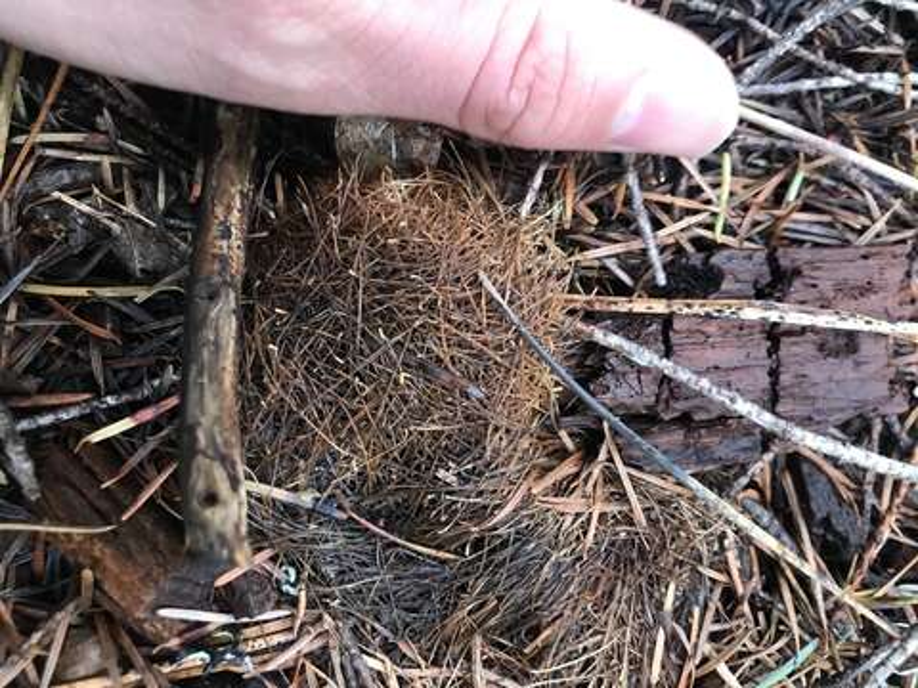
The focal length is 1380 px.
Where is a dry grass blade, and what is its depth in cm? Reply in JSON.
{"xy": [683, 474], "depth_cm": 18.9}
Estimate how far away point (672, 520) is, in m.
0.197
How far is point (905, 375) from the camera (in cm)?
20.1
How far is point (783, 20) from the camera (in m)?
0.194
